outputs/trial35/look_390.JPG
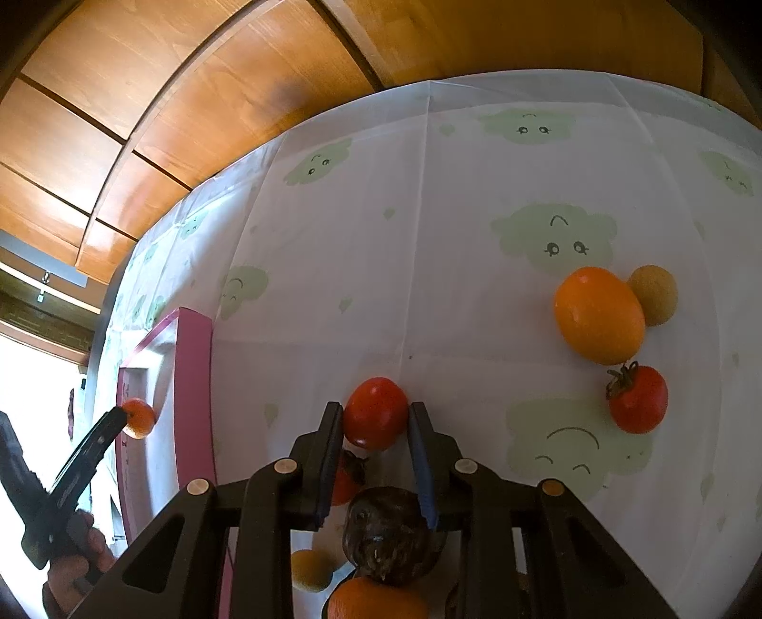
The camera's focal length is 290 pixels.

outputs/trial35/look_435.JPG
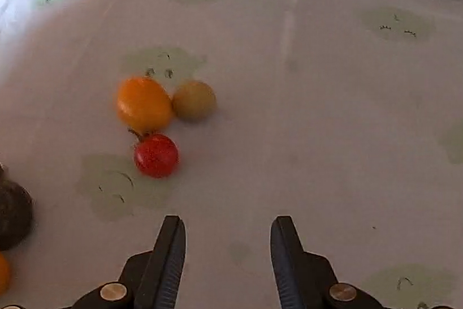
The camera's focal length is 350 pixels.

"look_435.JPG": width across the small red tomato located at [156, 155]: 2.6 cm.
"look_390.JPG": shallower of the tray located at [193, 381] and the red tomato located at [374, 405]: The red tomato.
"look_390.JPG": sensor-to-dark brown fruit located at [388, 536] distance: 8.8 cm.
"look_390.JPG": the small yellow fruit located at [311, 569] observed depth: 10.0 cm.
